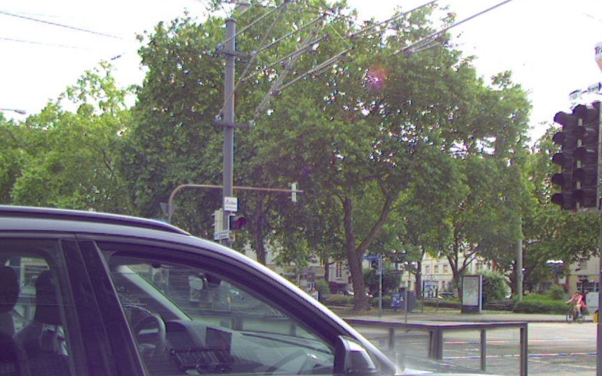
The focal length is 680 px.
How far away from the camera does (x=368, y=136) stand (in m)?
40.4

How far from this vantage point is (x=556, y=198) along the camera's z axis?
33.1 ft

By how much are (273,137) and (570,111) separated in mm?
27551

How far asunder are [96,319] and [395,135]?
120ft

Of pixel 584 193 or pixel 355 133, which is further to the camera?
pixel 355 133

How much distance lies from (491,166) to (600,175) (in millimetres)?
34499

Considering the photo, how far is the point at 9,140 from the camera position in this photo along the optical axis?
208 feet

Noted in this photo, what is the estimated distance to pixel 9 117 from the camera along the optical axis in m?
62.9

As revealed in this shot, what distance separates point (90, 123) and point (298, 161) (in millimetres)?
18016

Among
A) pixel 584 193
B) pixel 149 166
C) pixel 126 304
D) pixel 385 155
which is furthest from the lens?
pixel 149 166

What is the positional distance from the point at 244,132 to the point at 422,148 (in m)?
10.8

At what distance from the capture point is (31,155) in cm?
5753

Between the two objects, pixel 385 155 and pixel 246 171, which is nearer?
pixel 385 155

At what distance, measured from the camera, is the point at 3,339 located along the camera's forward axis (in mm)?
2647

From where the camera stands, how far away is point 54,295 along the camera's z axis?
1.90m

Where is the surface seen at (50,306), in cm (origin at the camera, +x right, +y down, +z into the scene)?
(-72, 32, 188)

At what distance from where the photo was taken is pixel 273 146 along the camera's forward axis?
1443 inches

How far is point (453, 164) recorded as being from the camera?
126 ft

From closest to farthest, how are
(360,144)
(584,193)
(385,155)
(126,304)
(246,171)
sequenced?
(126,304), (584,193), (360,144), (385,155), (246,171)

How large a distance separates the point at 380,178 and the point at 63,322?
44008 millimetres

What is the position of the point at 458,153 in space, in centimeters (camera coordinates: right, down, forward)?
(977, -197, 4550)

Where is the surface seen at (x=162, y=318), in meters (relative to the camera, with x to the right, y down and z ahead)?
(-0.74, 0.67, 3.56)

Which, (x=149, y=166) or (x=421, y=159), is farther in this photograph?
(x=149, y=166)
